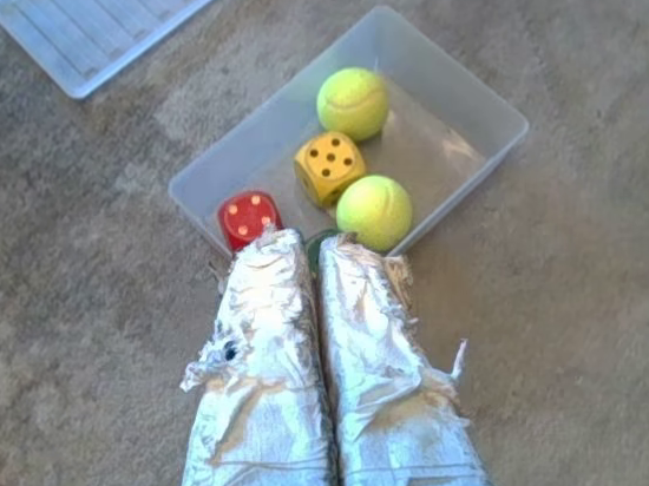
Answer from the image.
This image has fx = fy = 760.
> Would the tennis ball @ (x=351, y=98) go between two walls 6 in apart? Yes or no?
Yes
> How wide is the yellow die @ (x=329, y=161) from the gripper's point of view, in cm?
I'd say 6.0 cm.
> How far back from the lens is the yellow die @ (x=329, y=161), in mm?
Approximately 674 mm.
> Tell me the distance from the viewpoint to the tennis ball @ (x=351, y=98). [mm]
About 680 mm from the camera.
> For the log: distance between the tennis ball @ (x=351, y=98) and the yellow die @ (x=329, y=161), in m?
~0.062 m
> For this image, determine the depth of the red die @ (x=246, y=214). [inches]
I'd estimate 26.2 in.
